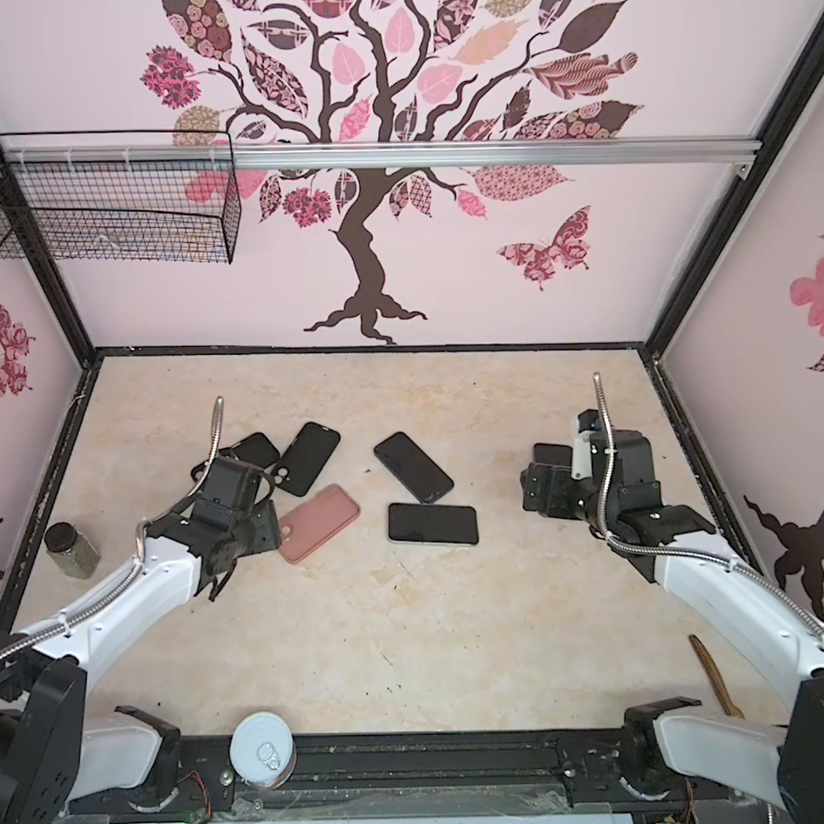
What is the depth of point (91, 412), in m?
1.134
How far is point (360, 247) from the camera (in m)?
1.116
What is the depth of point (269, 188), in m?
1.021
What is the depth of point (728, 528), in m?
1.030
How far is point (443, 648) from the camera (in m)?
0.859
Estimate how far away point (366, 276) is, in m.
1.160
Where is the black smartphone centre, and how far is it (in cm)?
(399, 452), 108.2 cm
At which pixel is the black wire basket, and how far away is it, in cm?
(175, 212), 82.1 cm
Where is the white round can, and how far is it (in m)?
(262, 749), 0.722 m
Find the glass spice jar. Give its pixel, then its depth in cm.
(64, 543), 85.8 cm
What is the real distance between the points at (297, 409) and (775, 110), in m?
0.896
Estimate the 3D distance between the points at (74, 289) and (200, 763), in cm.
85.0
